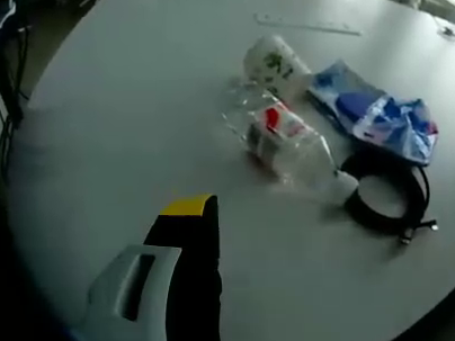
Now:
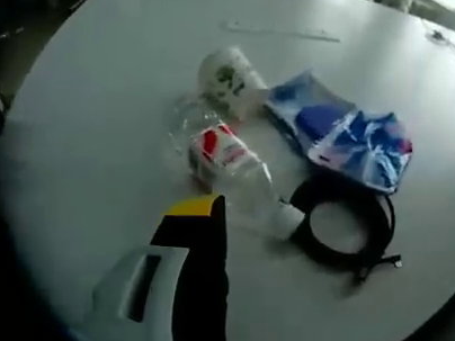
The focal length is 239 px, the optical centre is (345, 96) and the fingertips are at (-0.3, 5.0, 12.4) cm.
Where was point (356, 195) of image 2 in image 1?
[395, 168]
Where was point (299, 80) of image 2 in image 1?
[334, 69]
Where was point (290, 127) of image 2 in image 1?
[331, 110]
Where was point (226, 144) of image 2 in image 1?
[287, 120]
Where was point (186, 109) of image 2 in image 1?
[241, 90]
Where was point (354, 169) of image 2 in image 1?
[396, 143]
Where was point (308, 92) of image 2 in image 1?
[342, 80]
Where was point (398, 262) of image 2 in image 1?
[434, 226]
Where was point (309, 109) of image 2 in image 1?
[345, 95]
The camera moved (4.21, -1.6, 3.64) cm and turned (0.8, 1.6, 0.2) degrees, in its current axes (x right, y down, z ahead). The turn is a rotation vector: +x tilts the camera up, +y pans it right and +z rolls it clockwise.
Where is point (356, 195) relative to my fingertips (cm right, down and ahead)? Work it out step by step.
Match in image 1: (395, 168)
Lens distortion: small
Corrected for the turn = (395, 168) rotated by (-0.8, -1.6, -0.2) degrees = (389, 171)
Disparity in x = 389 − 356 = 33 px
Pixels from centre = 389 − 345 = 44 px
Depth = (focal length × move right − pixels from centre × move ahead) ÷ disparity = (239 × 4.21 − 44 × 3.64) ÷ 33 = (1006.19 − 160.16) ÷ 33 = 846.03 ÷ 33 = 25.6 cm
Right of the camera ≈ 1.3 cm
Down from the camera ≈ 11.3 cm
Offset = (right, down, depth) − fingertips = (1.3, 11.3, 25.6) − (-0.3, 5.0, 12.4) = (1.6, 6.3, 13.2) cm
Between the fingers? no
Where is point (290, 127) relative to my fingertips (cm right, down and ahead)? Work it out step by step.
Match in image 1: (331, 110)
Lens distortion: too large to triangulate
Depth by eye ≈ 29.7 cm
Right of the camera ≈ -7.1 cm
Down from the camera ≈ 4.0 cm
Offset = (right, down, depth) − fingertips = (-7.1, 4.0, 29.7) − (-0.3, 5.0, 12.4) = (-6.8, -1.0, 17.3) cm
Between the fingers? no
